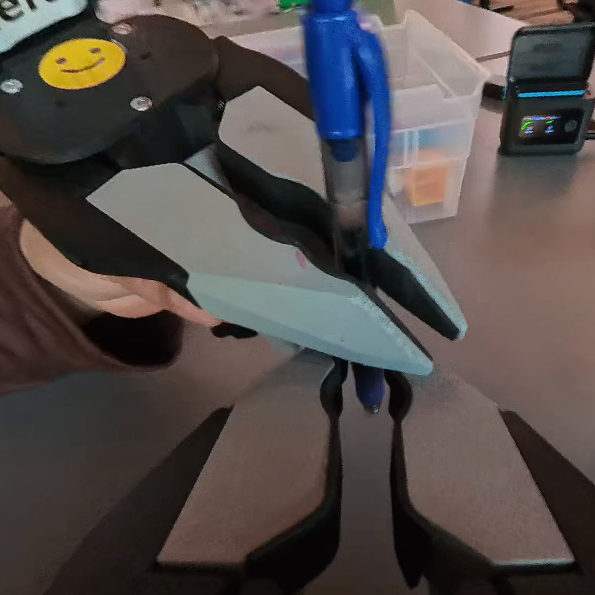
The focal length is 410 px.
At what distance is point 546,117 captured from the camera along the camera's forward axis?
1.228 ft

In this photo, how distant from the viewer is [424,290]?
10.2cm

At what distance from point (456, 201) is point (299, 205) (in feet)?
0.827

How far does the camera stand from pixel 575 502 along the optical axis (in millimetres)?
61

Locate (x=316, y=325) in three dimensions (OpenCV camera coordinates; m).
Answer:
(0.006, 0.008, 0.104)

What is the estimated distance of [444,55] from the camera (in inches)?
13.21

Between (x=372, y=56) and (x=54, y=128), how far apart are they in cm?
10.4

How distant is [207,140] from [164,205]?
0.136 feet

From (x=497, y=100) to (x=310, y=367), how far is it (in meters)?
0.537

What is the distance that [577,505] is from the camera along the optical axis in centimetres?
6.0

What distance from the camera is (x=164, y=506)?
0.072 meters

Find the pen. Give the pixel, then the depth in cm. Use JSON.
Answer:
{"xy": [338, 90], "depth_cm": 7.7}

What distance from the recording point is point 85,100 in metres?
0.148

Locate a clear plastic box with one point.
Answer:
(434,100)

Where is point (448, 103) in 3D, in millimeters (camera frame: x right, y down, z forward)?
(103, -123, 284)

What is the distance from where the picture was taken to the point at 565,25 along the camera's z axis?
0.378 meters
